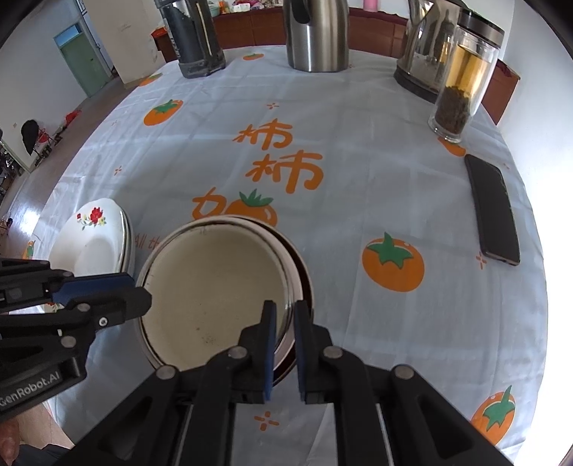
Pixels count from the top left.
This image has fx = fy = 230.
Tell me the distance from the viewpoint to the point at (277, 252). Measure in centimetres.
The point at (277, 252) sits about 14 centimetres away.
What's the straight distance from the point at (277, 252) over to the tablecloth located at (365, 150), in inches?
Looks like 8 inches.
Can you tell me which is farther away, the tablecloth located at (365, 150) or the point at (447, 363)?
The tablecloth located at (365, 150), it's more distant.
